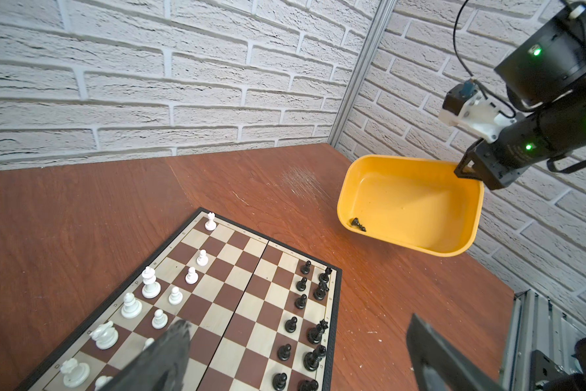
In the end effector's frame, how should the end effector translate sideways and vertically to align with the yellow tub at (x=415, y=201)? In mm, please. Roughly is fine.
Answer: It's 249 millimeters right and 119 millimeters down.
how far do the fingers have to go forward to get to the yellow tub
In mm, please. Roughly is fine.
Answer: Approx. 352 millimeters.
